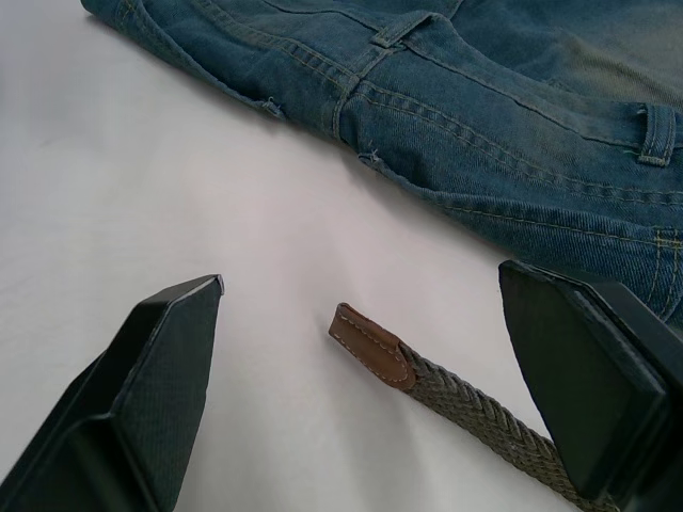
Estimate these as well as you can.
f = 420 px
Has pixel (564, 77) got more than 60 centimeters of space between it and the camera? Return a boolean. Answer: false
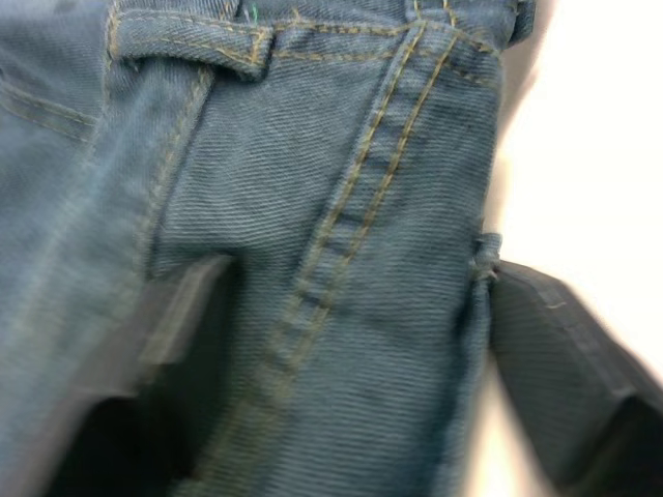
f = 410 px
Has pixel (119, 229) got more than 5 centimeters of space between it and the camera? Return a boolean. Answer: true
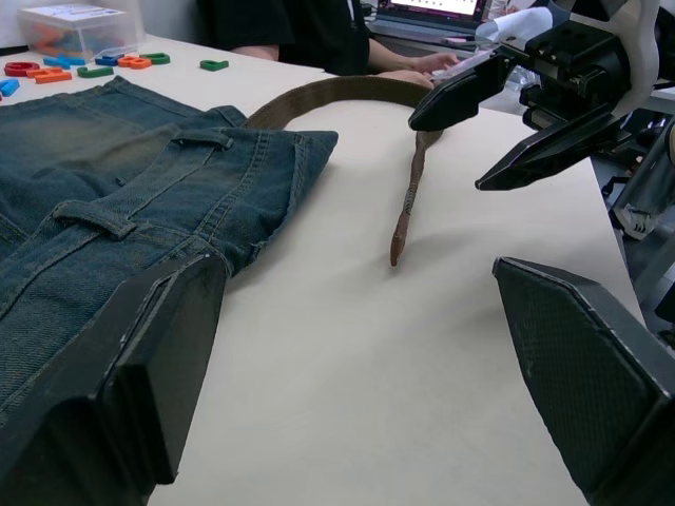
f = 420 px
Has pixel (398, 439) got more than 9 centimeters of space between it and the camera? Return a boolean. Answer: true
